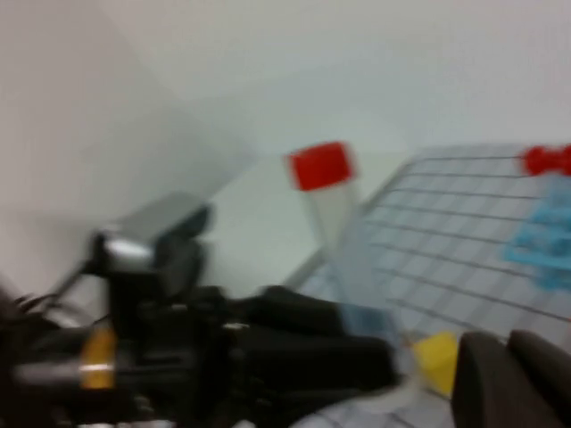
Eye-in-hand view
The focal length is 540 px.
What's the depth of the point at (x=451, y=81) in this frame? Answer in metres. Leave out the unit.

0.715

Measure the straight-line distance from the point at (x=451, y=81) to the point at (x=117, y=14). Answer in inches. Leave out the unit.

33.2

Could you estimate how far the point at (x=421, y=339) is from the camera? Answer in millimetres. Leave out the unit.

532

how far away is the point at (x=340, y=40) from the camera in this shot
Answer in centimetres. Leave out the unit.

80.5

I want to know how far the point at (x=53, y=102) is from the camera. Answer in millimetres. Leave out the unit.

1136

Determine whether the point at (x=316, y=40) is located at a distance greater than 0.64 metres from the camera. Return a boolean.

true

